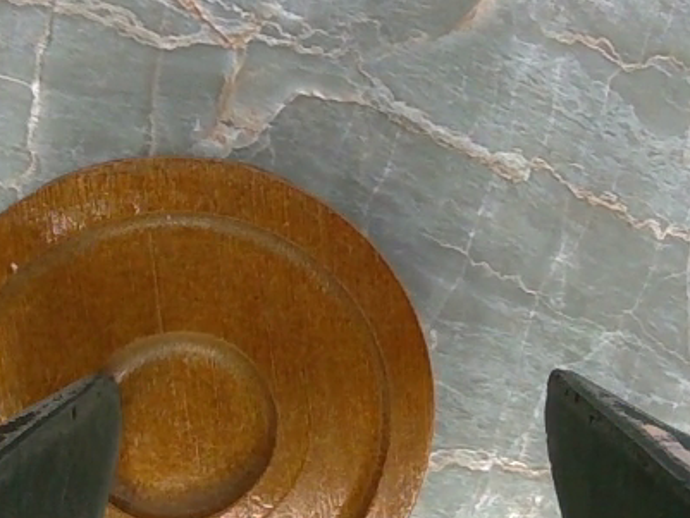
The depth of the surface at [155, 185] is 15 centimetres.
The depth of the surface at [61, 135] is 15 centimetres.
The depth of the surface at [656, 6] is 18 centimetres.
